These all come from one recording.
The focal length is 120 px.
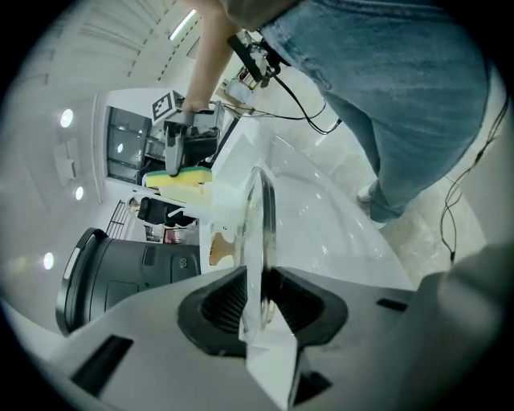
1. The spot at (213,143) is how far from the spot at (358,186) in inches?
The straight-line distance between the spot at (358,186) and the spot at (213,143) is 37.3in.
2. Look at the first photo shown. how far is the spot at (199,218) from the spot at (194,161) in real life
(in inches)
A straight line from the spot at (194,161) to the spot at (199,218) would be 10.9in long.
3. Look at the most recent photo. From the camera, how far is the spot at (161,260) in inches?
The camera is separated from the spot at (161,260) by 17.0in.
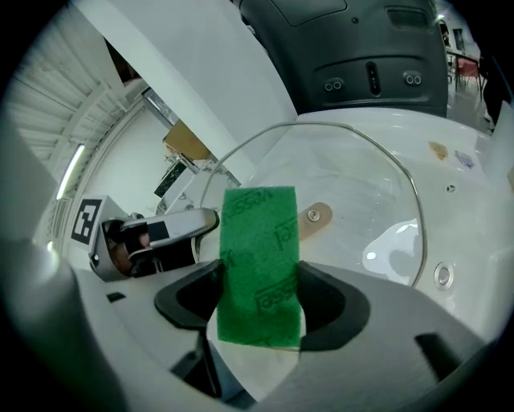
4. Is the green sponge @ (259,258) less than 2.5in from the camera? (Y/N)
N
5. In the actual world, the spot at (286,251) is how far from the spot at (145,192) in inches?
A straight line from the spot at (286,251) to the spot at (145,192) would be 151.9in long.
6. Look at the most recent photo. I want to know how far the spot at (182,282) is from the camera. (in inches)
The range from the camera to the spot at (182,282) is 2.0in.
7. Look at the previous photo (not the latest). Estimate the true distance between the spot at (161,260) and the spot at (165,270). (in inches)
The 3D distance between the spot at (161,260) and the spot at (165,270) comes to 2.3in.
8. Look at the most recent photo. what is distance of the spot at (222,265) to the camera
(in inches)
From where the picture was taken, the spot at (222,265) is about 3.4in away.
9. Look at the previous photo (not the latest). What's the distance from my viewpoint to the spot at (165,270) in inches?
The spot at (165,270) lies at roughly 16.0in from the camera.
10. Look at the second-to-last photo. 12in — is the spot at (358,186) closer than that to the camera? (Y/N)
N
